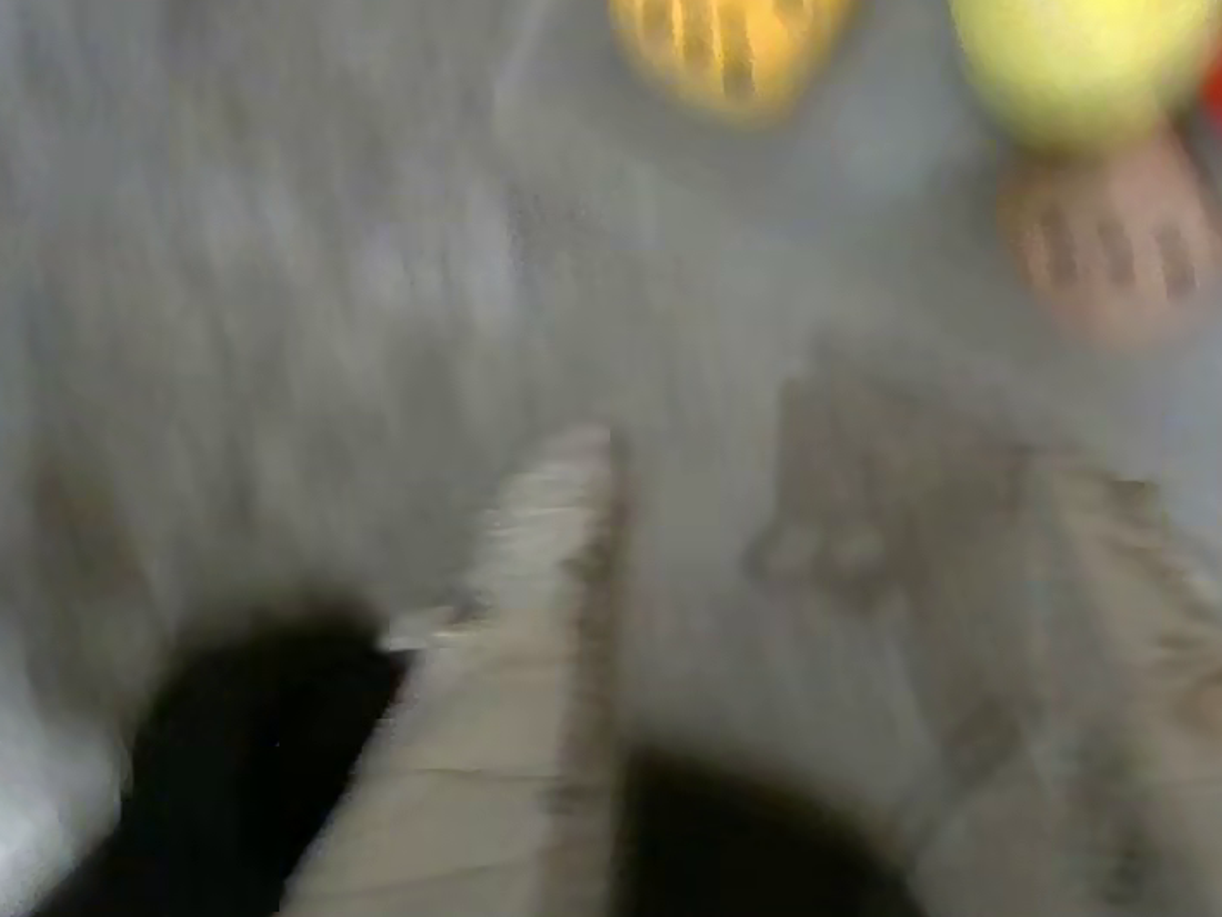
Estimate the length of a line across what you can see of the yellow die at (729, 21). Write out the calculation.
Physical size ≈ 5.3 cm
Endpoints: (614, 21), (843, 21)
Size in pixels = 843 − 614 = 229 px
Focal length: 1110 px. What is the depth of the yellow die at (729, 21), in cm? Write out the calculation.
Depth = focal length × physical size ÷ size in pixels = 1110 × 5.3 ÷ 229 = 25.7 cm
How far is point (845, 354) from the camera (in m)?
0.365
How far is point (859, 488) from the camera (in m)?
0.399
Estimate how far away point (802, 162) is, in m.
0.325
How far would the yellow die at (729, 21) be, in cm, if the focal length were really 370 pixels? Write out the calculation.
Depth = focal length × physical size ÷ size in pixels = 370 × 5.3 ÷ 229 = 8.6 cm
